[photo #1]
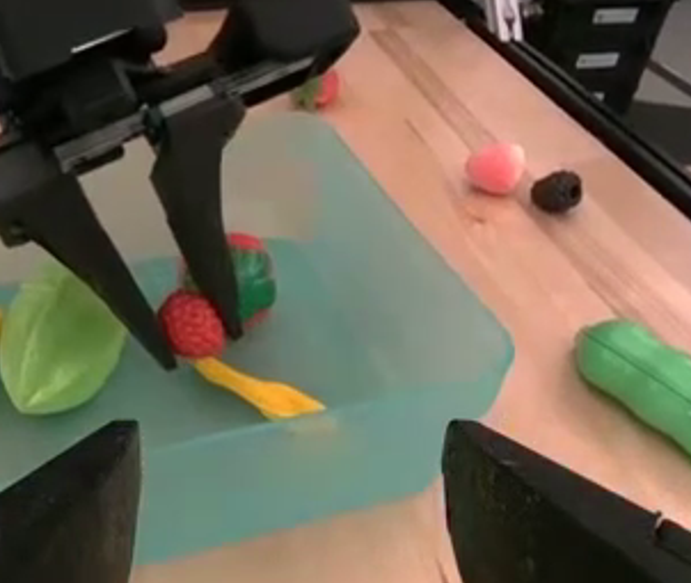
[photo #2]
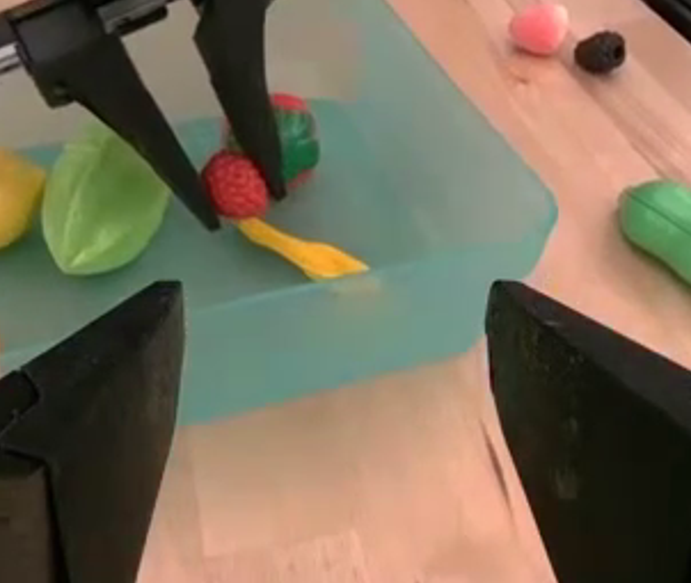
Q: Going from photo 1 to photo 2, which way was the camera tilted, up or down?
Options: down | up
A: down
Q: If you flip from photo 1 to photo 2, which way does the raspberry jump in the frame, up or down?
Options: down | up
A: up
